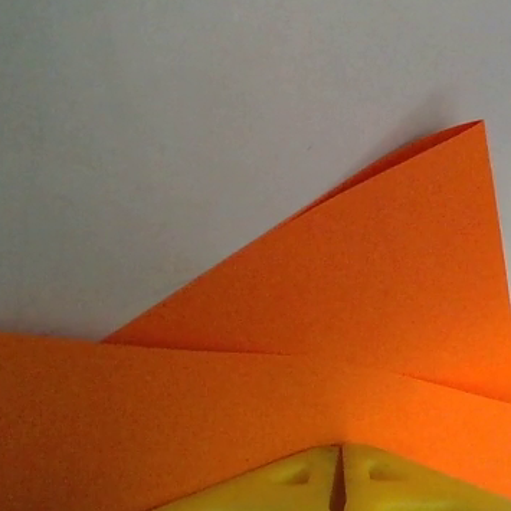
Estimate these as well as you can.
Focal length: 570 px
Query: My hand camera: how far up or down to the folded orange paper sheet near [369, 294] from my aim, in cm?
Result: 3.2 centimetres up
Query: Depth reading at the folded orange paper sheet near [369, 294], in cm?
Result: 8.3 centimetres
